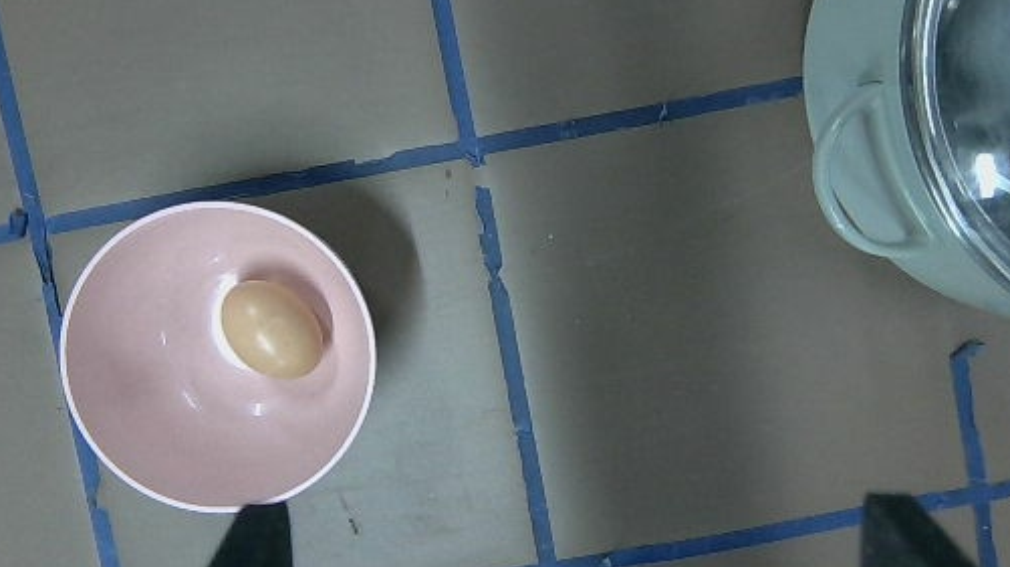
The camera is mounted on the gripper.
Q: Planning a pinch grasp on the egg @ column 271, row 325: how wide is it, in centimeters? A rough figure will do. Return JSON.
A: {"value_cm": 6}
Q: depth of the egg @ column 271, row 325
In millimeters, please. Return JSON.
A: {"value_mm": 468}
